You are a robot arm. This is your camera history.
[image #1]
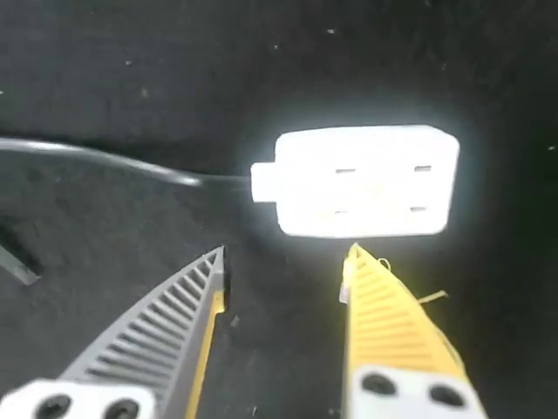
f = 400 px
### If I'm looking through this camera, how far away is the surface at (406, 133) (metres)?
0.116

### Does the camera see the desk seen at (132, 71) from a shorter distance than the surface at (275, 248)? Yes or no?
Yes.

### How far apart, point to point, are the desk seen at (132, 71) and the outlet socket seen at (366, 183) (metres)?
0.077

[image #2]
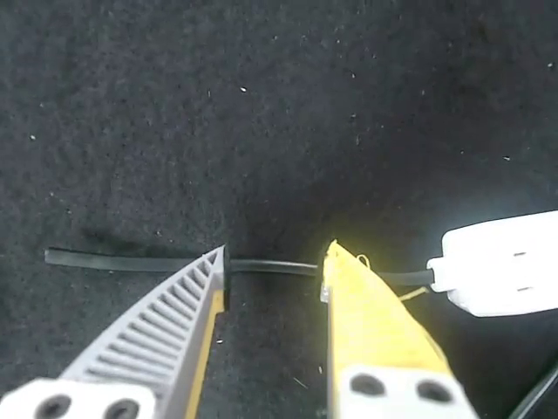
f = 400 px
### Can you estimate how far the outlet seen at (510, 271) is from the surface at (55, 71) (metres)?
0.165

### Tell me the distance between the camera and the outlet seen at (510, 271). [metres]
0.129

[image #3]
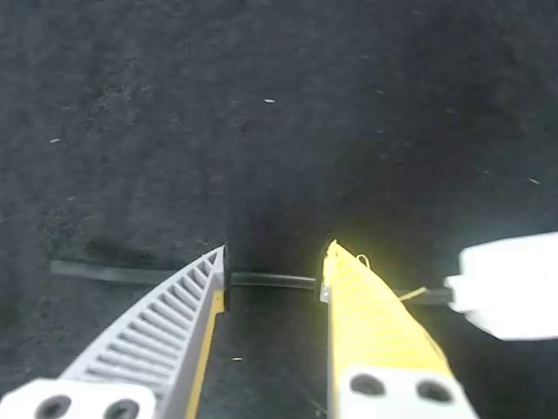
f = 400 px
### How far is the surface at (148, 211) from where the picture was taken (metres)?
0.135

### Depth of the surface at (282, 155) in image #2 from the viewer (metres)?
0.142

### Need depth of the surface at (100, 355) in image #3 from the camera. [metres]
0.081

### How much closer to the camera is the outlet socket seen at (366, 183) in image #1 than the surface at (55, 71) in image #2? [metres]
0.023

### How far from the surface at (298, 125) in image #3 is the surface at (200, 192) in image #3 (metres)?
0.041

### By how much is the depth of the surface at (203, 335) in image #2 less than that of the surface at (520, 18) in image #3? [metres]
0.046

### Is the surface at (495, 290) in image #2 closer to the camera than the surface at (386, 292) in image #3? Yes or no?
No.

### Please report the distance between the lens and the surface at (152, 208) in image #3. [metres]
0.136

